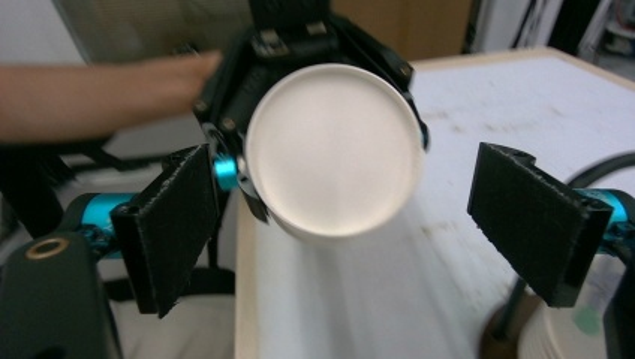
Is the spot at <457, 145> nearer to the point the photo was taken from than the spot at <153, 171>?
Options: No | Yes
Yes
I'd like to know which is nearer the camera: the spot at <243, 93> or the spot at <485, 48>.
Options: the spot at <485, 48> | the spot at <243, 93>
the spot at <243, 93>
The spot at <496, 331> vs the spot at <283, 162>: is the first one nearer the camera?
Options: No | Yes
No
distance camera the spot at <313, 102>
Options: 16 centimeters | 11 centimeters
11 centimeters
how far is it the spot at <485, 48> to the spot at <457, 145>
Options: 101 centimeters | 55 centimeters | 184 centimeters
184 centimeters
